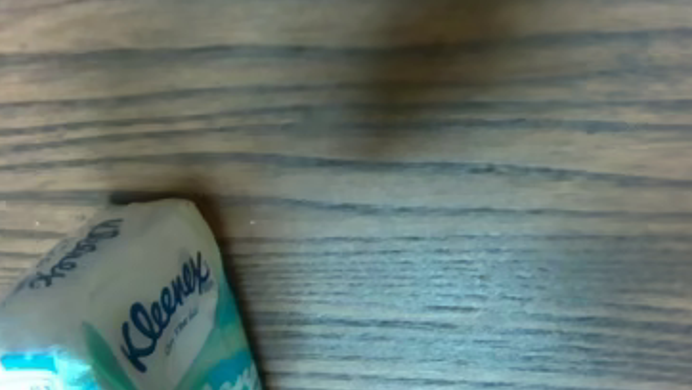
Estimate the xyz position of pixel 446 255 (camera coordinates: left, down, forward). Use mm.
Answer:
(-21, 13, 130)

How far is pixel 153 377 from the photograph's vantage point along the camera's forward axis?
0.351ft

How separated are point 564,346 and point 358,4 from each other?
8.5 centimetres

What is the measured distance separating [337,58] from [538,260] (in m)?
0.058

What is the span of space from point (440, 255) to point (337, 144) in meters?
0.032

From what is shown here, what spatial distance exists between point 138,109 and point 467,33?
0.066m

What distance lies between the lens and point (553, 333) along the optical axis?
0.135 metres

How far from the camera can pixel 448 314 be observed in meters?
0.136

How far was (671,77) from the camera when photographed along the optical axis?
0.109 metres

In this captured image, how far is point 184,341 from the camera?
0.118 m

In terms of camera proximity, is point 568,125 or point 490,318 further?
point 490,318

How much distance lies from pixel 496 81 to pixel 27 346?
3.54 inches

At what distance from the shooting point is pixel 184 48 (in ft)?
0.389

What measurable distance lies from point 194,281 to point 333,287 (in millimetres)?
31

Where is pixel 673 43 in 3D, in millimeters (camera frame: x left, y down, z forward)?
(-56, -26, 107)

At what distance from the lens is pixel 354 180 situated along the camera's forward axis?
126mm

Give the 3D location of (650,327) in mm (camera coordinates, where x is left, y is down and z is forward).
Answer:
(-64, 28, 130)

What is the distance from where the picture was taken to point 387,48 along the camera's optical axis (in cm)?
11.4

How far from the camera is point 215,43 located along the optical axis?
0.117 m
